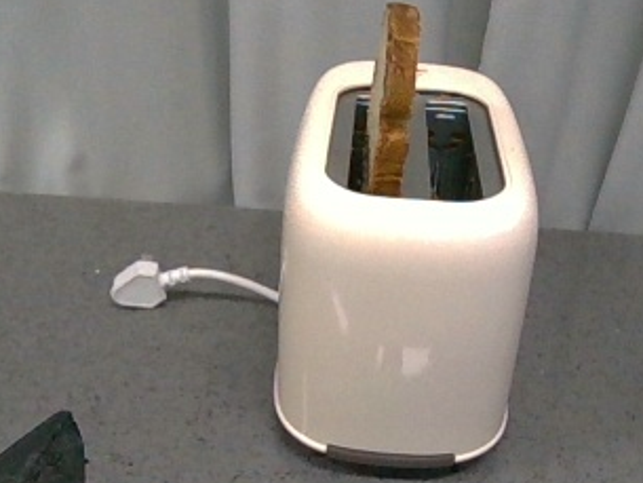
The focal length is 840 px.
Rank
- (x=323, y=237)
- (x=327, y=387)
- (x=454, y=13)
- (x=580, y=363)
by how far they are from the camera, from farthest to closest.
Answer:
(x=454, y=13)
(x=580, y=363)
(x=327, y=387)
(x=323, y=237)

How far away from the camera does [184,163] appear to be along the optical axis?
73.2cm

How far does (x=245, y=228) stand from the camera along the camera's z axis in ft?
2.300

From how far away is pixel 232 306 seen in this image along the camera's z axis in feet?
1.977

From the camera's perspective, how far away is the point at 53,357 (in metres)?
0.551

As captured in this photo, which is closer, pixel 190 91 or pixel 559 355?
pixel 559 355

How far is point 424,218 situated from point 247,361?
0.205 m

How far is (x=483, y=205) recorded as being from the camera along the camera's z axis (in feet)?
1.314

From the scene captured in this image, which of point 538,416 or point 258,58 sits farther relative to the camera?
point 258,58

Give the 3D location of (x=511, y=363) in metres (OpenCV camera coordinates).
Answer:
(0.102, 0.066, 0.447)

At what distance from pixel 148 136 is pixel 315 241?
1.181 ft

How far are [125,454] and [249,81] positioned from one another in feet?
1.071

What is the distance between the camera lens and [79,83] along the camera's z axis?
0.704m

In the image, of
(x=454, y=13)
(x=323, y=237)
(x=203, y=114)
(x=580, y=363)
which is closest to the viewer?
(x=323, y=237)

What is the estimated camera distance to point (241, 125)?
0.702 meters

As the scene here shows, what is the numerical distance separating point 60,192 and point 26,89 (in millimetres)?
95

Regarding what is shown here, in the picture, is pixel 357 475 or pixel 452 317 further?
pixel 357 475

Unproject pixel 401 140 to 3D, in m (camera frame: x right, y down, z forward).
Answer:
(0.038, -0.047, 0.399)

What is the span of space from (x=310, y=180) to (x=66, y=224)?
1.153ft

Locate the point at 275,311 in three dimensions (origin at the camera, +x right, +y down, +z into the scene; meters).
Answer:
(-0.032, 0.050, 0.598)

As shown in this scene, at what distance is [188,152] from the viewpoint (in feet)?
2.384

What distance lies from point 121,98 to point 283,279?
334 mm

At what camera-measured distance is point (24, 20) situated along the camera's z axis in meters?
0.684
